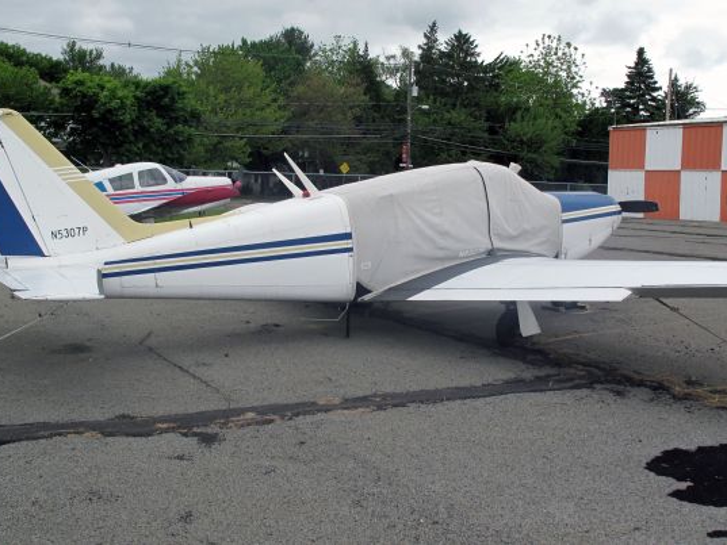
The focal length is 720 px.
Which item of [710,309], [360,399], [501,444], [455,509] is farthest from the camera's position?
[710,309]

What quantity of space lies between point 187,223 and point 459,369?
330cm

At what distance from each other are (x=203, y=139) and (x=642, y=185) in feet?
129

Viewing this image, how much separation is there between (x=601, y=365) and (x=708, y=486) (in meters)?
3.06

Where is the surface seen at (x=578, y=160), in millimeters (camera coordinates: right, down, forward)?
(21455, -11207, 72625)

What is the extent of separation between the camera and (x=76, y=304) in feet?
35.7

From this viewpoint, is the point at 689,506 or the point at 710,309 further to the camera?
the point at 710,309

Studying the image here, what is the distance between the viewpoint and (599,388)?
271 inches

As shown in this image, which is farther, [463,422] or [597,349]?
[597,349]

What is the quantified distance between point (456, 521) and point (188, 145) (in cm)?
4616

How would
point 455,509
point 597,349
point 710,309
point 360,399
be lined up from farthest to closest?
point 710,309, point 597,349, point 360,399, point 455,509

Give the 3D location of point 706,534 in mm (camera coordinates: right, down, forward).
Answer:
(1897, 1455, 4050)

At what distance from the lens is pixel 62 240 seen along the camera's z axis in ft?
23.8

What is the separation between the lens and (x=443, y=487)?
4.63 m

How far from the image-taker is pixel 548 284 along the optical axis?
7.61 metres

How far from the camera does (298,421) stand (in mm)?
5866

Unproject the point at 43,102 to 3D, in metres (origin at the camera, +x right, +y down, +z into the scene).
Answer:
(-22.91, -12.23, 51.46)

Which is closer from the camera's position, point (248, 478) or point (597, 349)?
point (248, 478)

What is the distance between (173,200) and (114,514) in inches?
675

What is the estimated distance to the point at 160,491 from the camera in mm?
4519

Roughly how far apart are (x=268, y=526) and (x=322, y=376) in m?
3.14

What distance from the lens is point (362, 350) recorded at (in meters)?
8.27

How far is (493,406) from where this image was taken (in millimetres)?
6316
